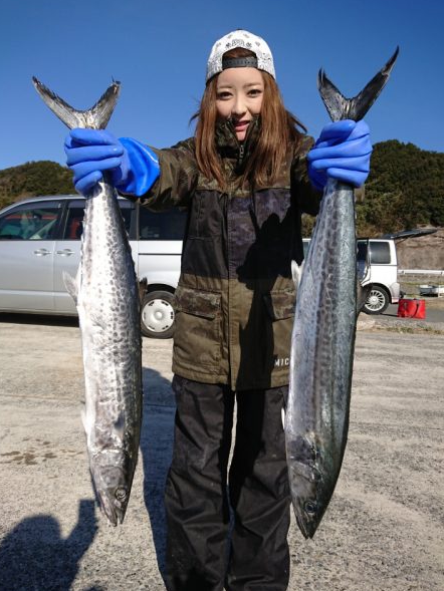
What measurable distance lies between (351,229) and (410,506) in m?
2.09

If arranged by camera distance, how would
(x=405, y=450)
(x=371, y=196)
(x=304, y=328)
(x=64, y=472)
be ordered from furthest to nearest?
(x=371, y=196) > (x=405, y=450) > (x=64, y=472) > (x=304, y=328)

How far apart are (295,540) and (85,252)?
197 centimetres

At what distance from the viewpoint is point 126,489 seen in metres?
2.10

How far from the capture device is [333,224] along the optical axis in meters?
1.95

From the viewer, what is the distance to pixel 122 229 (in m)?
2.12

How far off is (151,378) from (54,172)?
1778 inches

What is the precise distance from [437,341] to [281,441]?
774 cm

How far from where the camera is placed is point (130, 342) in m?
2.06

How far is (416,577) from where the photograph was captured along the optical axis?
8.02 feet

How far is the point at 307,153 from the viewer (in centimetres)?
219

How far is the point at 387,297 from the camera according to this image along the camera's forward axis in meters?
13.6

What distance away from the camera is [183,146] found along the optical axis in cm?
246

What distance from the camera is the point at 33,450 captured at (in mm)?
3686

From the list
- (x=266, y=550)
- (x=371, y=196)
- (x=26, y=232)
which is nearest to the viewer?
(x=266, y=550)

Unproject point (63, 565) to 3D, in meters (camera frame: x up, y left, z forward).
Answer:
(-1.35, 0.79, 2.44)

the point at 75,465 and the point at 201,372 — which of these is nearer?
the point at 201,372

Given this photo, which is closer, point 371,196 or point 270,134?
point 270,134

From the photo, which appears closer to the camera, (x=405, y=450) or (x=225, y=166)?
(x=225, y=166)

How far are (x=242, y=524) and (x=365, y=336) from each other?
734 cm

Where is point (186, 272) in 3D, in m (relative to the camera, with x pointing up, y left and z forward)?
(0.11, 0.17, 2.38)

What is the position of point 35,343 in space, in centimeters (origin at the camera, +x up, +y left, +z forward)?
(-72, 277, 726)

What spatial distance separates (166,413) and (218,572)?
2.36 metres
